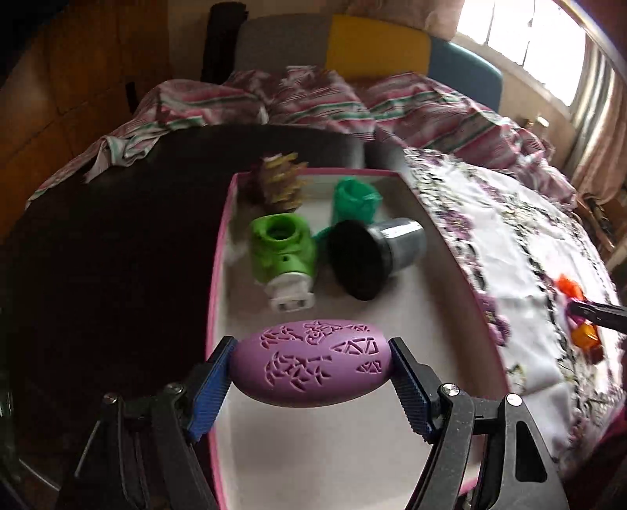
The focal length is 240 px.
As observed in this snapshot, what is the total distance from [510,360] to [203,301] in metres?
0.278

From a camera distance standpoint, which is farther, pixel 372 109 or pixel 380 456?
pixel 372 109

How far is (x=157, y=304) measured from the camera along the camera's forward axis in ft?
0.576

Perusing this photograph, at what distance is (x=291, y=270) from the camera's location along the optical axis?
0.507 feet

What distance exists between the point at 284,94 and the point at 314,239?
1.862 feet

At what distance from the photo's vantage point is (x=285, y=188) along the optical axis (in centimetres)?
20.5

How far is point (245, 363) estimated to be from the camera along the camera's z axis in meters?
0.092

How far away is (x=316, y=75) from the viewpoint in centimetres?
57.6

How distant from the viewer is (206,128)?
0.400 meters

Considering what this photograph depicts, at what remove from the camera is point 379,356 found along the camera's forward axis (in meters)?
0.096

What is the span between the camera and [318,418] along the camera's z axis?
5.14 inches

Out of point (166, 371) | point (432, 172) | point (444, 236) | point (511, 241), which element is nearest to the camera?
point (166, 371)

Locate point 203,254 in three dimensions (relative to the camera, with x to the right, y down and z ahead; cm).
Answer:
(-10.1, -1.9, 21.0)

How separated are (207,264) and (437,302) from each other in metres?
0.204

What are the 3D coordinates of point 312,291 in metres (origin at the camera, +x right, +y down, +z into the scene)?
(0.001, 0.013, 0.185)

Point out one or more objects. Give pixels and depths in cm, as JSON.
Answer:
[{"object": "pink-rimmed tray", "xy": [450, 251], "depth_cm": 18.2}, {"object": "dark lidded cup", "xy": [376, 257], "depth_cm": 15.6}, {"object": "green toy", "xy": [282, 251], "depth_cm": 15.9}]

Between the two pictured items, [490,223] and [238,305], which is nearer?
[238,305]

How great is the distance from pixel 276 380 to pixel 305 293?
75 mm
